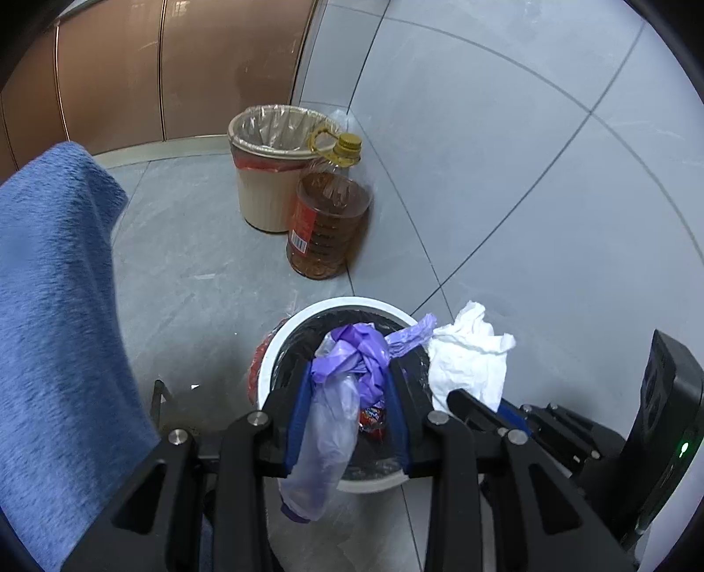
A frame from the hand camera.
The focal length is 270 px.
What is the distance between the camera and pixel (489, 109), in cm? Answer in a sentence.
The camera is separated from pixel (489, 109) by 23 cm.
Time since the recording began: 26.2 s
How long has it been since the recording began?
26.2 s
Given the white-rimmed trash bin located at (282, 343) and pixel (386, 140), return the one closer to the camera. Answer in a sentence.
Of the two, the white-rimmed trash bin located at (282, 343) and pixel (386, 140), the one nearest the camera is the white-rimmed trash bin located at (282, 343).
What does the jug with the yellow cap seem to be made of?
Clear plastic
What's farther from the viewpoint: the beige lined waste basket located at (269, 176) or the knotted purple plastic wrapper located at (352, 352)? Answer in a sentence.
Between the beige lined waste basket located at (269, 176) and the knotted purple plastic wrapper located at (352, 352), the greater distance from the camera belongs to the beige lined waste basket.
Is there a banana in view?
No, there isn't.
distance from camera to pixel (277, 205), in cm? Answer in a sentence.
The picture puts pixel (277, 205) at a depth of 60 cm.
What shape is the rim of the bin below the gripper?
The rim is round.
